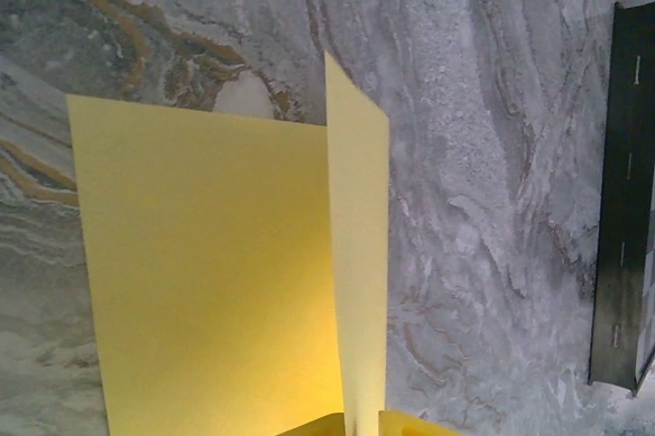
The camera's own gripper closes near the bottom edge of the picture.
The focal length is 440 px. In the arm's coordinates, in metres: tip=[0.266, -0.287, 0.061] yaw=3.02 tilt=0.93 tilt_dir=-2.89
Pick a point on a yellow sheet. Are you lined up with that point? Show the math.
Yellow sheet: at (206, 207)
Spot straight below the gripper: (237, 382)
Error right in the image ≈ -0.007 m
Error up in the image ≈ 0.049 m
Image right, in the arm's axes = (cos(yaw), sin(yaw)) = (cos(3.02), sin(3.02)) = (-0.993, 0.121)
Image up, in the arm's axes = (-sin(yaw), cos(yaw)) = (-0.121, -0.993)
Move = error right × image right + error up × image up = -0.007 × (-0.993, 0.121) + 0.049 × (-0.121, -0.993) = (0.001, -0.050) m
Target = tip + move = (0.266, -0.287) + (0.001, -0.050) = (0.267, -0.337) m
Distance to move = √(0.001² + (-0.050)²) = 0.050 m
Lined up (within 0.02 m)? 0.050 ≥ 0.02, so no
